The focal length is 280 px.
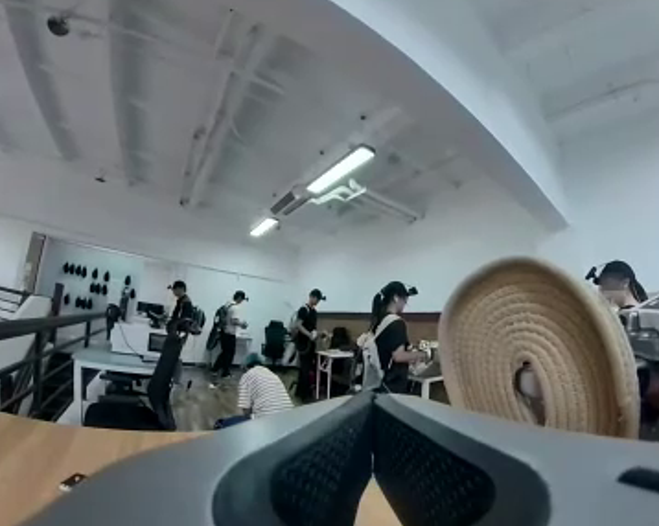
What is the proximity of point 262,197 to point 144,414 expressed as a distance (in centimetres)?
424.8

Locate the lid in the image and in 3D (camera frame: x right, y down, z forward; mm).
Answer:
[534,346], at (149, 63, 167)

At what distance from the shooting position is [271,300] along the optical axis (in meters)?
6.261

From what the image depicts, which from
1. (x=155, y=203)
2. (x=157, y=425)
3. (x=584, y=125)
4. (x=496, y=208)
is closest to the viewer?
(x=157, y=425)

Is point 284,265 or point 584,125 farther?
point 284,265

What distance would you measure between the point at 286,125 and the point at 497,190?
2.664 meters

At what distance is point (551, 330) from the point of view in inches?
6.18

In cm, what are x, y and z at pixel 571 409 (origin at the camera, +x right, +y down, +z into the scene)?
(16.2, 10.2, 13.5)

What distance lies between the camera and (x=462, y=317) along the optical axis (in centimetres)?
22.7

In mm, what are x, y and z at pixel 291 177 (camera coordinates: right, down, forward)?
(-610, -1352, 4307)

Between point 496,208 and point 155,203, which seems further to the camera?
point 155,203

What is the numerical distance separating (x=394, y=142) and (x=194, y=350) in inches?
210.06

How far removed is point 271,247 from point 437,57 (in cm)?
575.9

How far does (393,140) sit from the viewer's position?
9.754 ft

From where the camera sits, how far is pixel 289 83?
100.84 inches

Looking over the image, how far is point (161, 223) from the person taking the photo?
5.643 meters

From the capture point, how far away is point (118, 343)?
2080 millimetres

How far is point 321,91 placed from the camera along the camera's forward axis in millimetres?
2592
